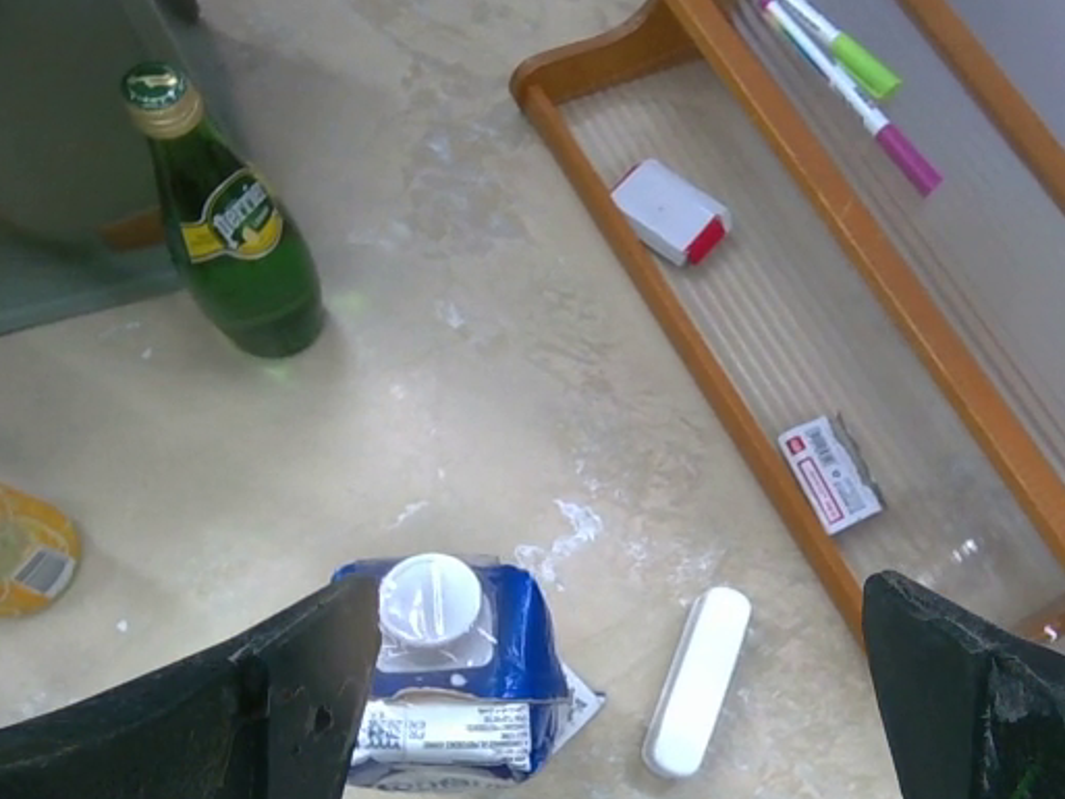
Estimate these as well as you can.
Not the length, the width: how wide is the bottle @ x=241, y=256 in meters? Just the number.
0.054
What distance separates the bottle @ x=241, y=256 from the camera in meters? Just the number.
0.405
